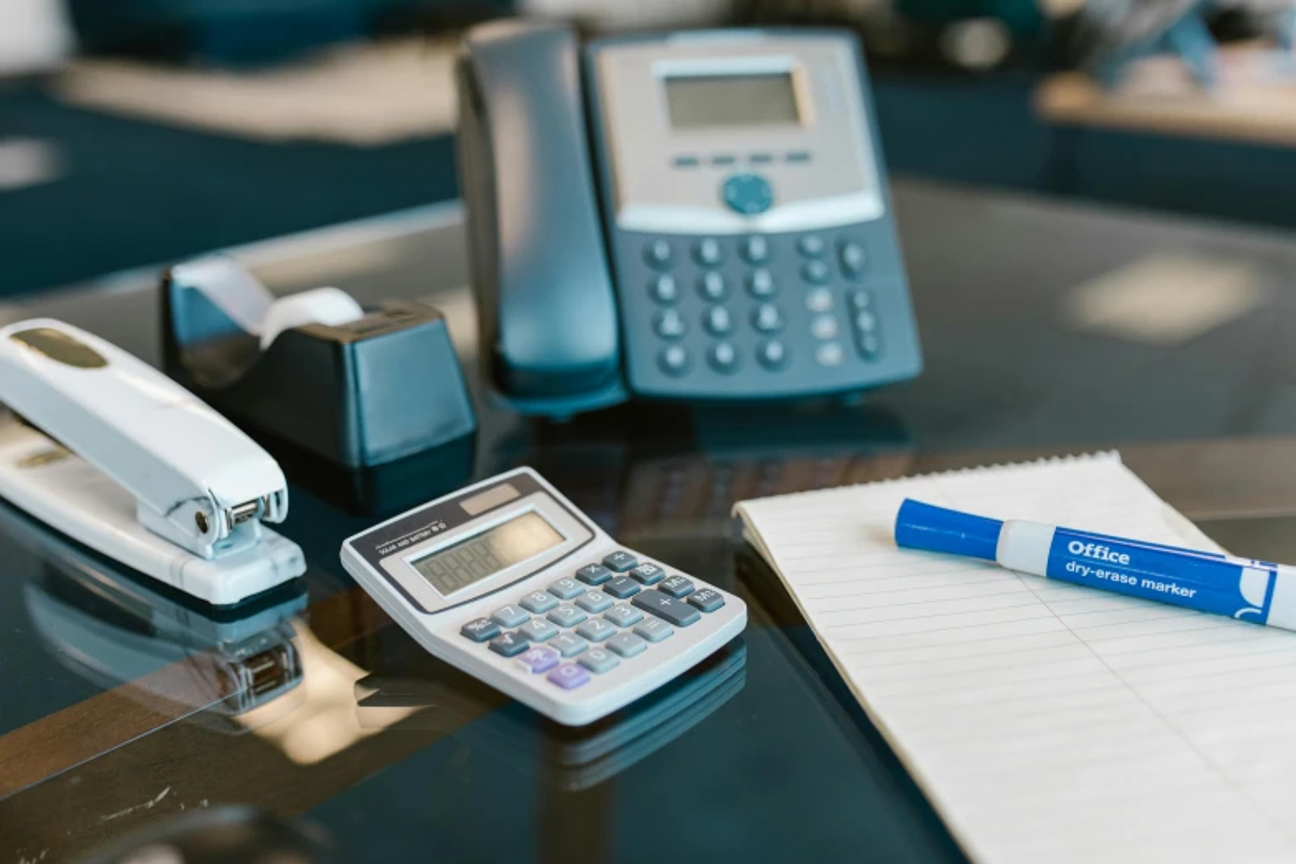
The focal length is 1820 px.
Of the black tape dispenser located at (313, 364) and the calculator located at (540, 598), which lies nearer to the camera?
Should be the calculator.
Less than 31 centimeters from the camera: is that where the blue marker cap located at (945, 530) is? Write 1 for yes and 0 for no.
0
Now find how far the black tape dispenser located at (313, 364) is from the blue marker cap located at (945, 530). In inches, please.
Somewhere around 9.3 inches.
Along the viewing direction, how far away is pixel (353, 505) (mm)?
About 670 millimeters.
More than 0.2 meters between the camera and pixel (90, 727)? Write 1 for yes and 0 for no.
1
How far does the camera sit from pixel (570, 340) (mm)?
Pixel (570, 340) sits about 711 millimeters away.
